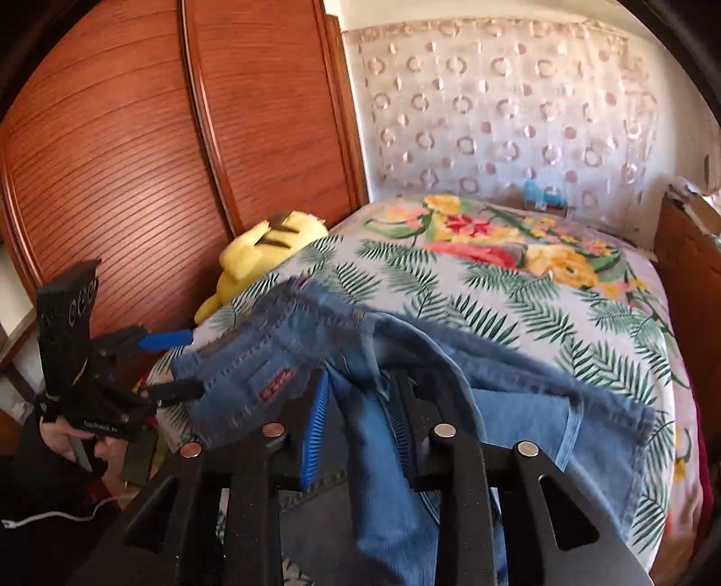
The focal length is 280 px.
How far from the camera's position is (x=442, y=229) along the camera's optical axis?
3.610 ft

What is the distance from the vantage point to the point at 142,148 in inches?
20.80

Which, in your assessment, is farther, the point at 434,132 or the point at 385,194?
the point at 385,194

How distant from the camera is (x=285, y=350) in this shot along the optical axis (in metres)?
0.29

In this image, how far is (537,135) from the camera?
4.255ft

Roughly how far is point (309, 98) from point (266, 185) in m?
0.46

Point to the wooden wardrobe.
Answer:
(135, 158)

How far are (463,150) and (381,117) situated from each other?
2.233 ft

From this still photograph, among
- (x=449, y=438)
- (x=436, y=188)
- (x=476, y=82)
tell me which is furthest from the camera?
(x=436, y=188)

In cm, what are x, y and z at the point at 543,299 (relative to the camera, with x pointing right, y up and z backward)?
(25.5, 1.3, -32.7)

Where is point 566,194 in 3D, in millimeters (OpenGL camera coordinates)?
(1401, 770, -1392)

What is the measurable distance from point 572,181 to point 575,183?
28mm

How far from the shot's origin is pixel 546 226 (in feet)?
3.35

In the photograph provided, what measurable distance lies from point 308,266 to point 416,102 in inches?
72.98

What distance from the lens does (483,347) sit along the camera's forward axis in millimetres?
266

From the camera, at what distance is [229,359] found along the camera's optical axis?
295 mm

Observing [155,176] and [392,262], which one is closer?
[392,262]

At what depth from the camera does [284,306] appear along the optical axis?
0.34m
